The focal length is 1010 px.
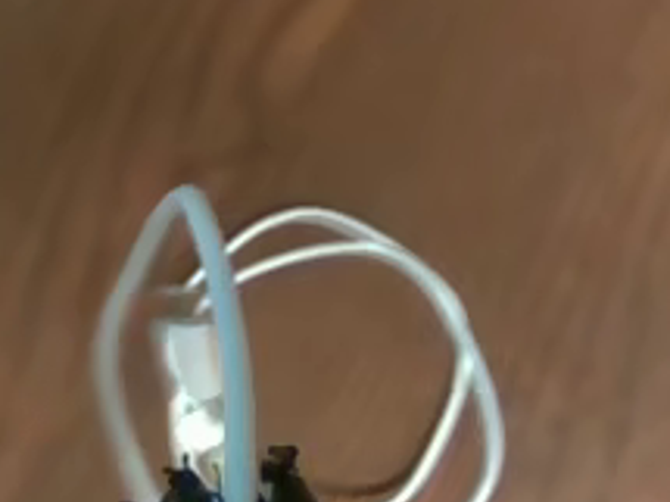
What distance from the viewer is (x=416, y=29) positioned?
38.4 centimetres

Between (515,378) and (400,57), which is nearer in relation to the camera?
(515,378)

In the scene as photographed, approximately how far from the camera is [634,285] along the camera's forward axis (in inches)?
14.05

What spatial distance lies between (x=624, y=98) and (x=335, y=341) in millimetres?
134

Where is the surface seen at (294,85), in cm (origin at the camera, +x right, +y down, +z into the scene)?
(-1.6, -6.3, 38.3)

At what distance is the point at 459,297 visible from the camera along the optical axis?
0.361m

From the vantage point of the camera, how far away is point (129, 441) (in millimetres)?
359

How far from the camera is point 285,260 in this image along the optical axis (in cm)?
36.9

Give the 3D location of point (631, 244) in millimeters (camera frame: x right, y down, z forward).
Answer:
(99, -3, 360)

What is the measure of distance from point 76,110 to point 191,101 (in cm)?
4.7

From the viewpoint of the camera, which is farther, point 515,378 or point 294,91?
point 294,91

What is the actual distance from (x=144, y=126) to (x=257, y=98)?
4.5 centimetres

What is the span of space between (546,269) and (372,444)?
85mm

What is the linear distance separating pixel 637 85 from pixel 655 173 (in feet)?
0.107

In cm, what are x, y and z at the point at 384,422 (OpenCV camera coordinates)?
(1.6, 5.8, 35.4)

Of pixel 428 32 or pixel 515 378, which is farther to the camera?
pixel 428 32

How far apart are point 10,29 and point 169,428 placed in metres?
0.176

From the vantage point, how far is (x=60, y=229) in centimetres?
37.9

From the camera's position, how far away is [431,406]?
1.161 feet

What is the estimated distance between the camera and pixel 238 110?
15.09 inches

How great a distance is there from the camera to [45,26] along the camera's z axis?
15.73 inches
